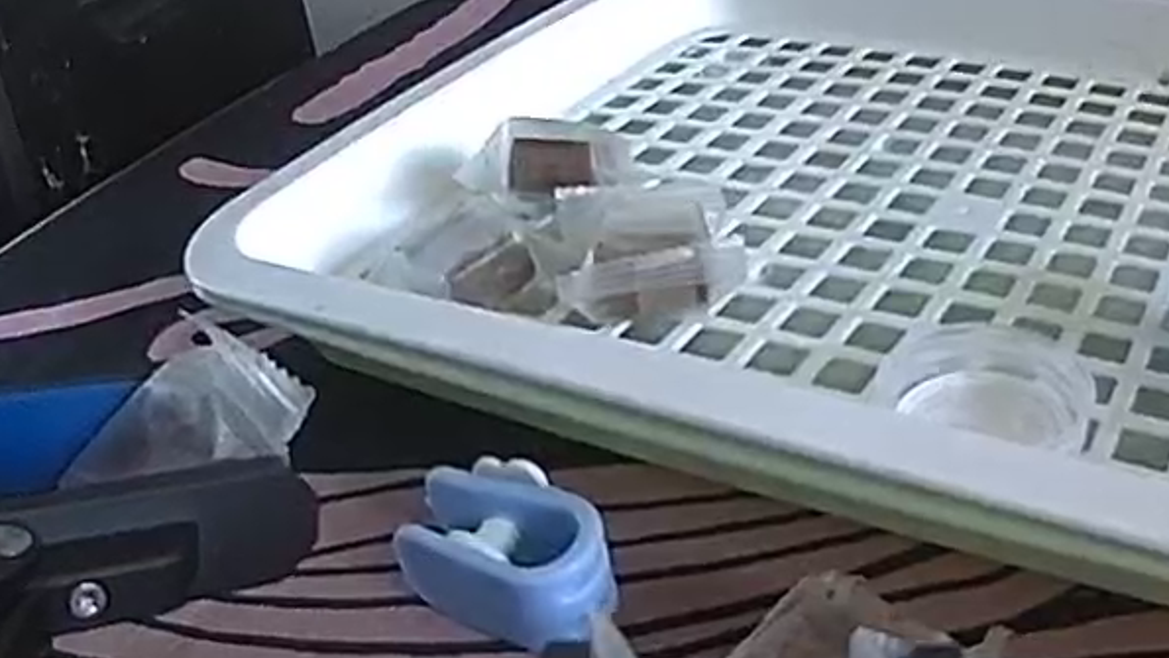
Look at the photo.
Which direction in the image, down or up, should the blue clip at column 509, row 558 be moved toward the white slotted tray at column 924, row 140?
up

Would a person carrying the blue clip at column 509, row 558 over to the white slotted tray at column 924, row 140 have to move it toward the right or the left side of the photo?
right

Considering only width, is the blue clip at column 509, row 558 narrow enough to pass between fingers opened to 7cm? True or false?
true

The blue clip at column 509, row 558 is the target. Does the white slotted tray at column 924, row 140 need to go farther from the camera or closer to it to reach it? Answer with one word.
closer

